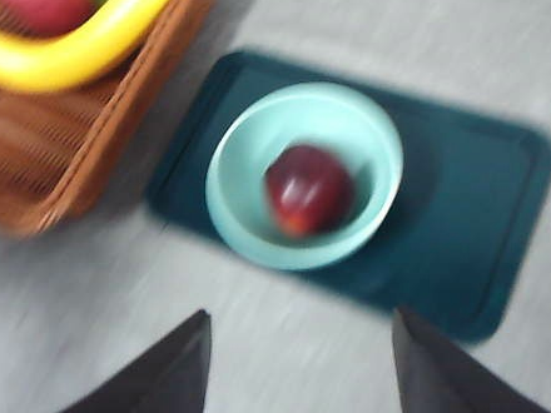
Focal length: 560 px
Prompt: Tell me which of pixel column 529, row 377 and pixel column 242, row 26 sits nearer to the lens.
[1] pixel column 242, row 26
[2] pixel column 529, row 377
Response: [2] pixel column 529, row 377

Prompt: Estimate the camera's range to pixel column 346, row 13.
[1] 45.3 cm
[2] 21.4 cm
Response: [1] 45.3 cm

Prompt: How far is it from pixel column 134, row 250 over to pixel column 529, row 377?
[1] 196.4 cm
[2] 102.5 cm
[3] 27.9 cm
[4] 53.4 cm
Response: [3] 27.9 cm

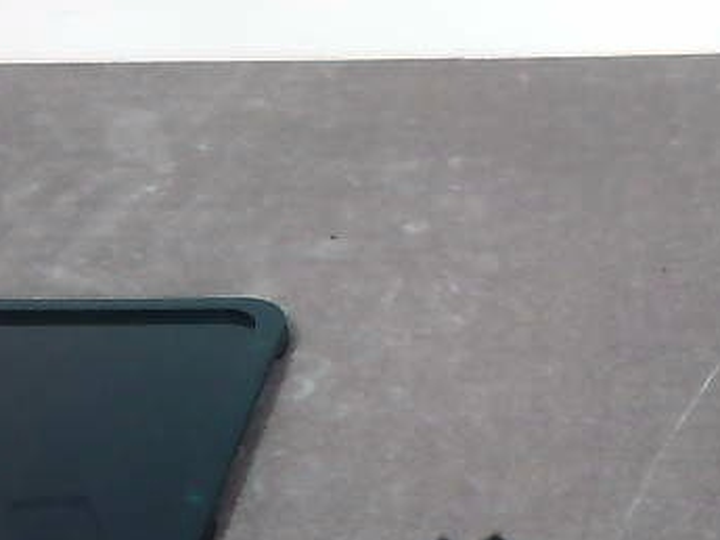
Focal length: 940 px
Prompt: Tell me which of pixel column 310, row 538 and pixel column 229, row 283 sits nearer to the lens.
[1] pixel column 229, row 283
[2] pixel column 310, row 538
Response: [2] pixel column 310, row 538

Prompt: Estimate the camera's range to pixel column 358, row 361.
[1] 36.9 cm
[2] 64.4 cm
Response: [1] 36.9 cm

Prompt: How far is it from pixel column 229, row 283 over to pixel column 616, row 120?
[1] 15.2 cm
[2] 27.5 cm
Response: [2] 27.5 cm

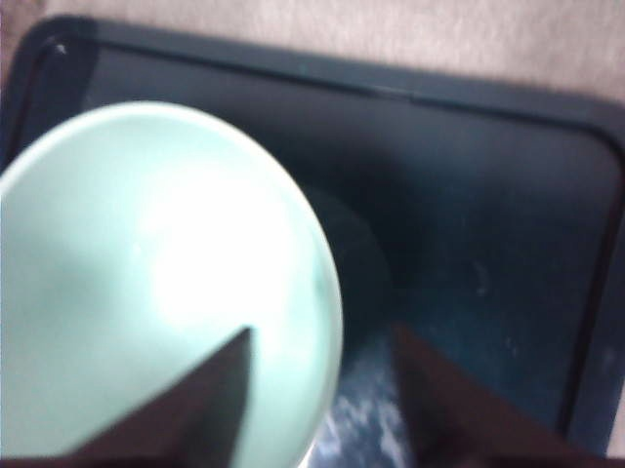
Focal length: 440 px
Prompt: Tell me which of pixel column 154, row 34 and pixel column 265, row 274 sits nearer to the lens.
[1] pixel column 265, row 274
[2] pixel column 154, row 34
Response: [1] pixel column 265, row 274

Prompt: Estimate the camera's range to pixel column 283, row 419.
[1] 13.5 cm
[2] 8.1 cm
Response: [1] 13.5 cm

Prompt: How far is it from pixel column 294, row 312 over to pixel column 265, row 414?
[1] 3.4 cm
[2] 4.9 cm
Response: [1] 3.4 cm

